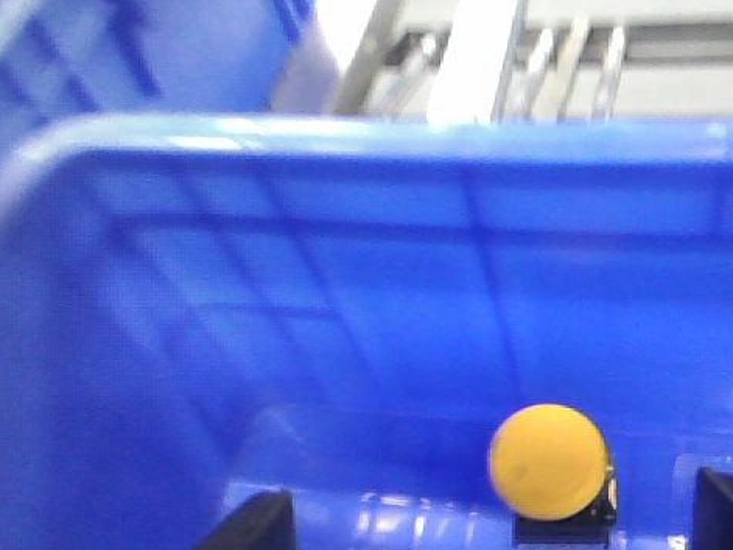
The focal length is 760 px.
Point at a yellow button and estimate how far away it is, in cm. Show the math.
Pixel: (550, 457)
Endpoints: (506, 419), (589, 502)
Size in the image = √((589 - 506)² + (502 - 419)²) = 117 px
True size ≈ 3.7 cm
Distance = focal length · true size / size in the image = 760 · 3.7 / 117 = 24.0 cm
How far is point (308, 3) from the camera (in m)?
0.527
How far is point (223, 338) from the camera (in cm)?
31.8
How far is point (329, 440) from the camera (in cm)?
34.9
